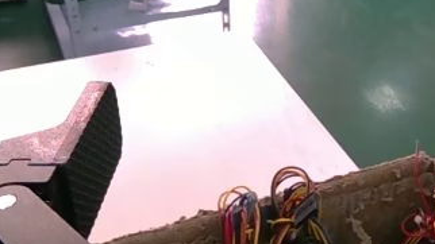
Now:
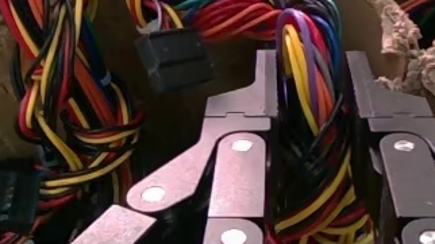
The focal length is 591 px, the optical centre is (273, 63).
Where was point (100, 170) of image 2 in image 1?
out of view
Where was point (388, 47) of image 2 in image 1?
out of view
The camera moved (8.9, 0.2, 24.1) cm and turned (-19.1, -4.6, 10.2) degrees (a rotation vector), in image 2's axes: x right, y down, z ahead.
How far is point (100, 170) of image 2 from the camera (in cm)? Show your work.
Match in image 1: out of view, so can't triangulate
Estimated depth ≈ 19.8 cm
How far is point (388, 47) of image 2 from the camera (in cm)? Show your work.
Match in image 1: out of view, so can't triangulate
Estimated depth ≈ 18.3 cm
